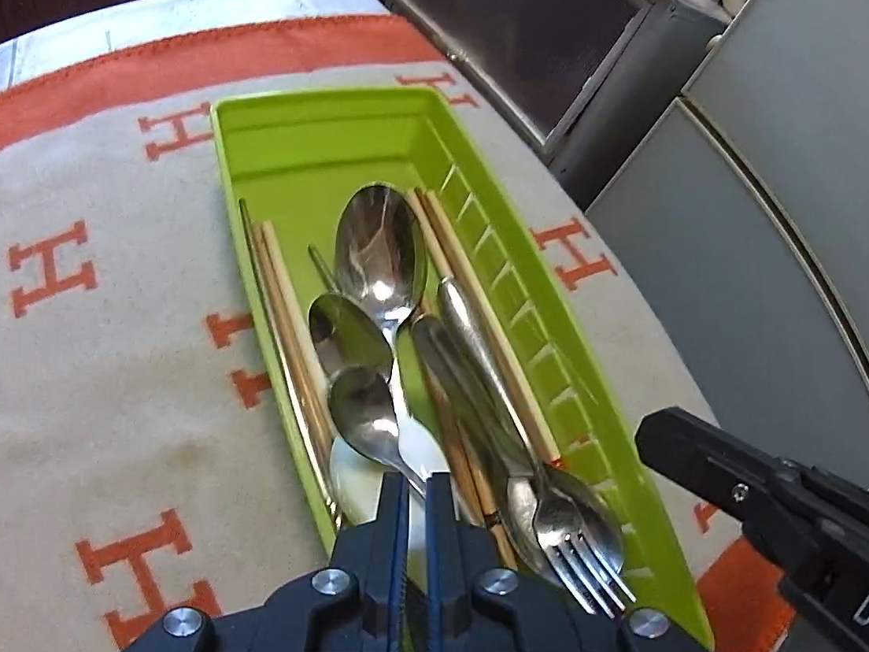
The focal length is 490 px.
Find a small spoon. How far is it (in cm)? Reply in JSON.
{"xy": [366, 415], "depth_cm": 16.9}
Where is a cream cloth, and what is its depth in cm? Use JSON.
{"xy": [39, 372], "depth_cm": 15.9}
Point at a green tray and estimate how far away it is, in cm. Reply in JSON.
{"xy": [346, 120], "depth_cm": 22.5}
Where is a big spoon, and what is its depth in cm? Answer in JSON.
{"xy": [382, 257], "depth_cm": 20.0}
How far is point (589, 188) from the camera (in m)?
0.713
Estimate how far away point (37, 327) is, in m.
0.165
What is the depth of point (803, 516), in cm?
8.0
